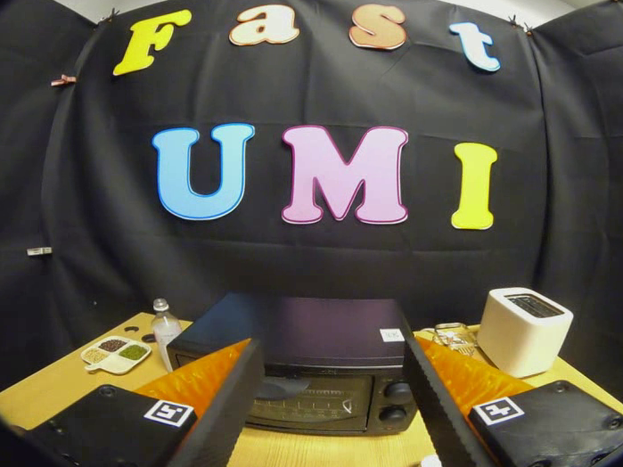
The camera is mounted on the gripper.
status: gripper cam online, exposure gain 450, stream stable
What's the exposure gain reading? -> The exposure gain is 450.
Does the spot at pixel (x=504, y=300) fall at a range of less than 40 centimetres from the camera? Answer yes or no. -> no
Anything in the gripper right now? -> No, nothing held
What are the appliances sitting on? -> They're on a light wood tabletop.
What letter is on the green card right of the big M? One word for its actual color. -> Yellow
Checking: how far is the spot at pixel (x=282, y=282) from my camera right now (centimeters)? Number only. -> 83.3
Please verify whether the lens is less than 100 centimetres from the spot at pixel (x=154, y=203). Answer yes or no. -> yes
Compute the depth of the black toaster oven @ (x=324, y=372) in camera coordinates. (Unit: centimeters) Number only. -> 28.7
